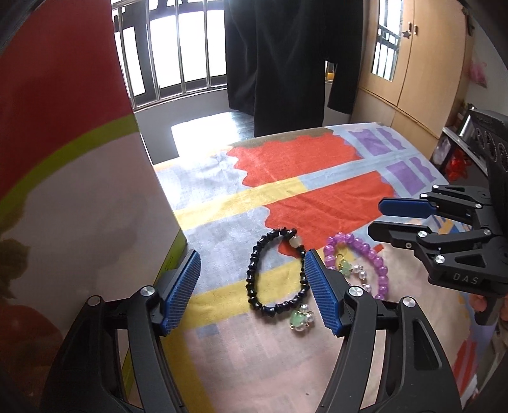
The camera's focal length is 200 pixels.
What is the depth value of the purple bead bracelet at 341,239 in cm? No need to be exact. Approximately 16 centimeters
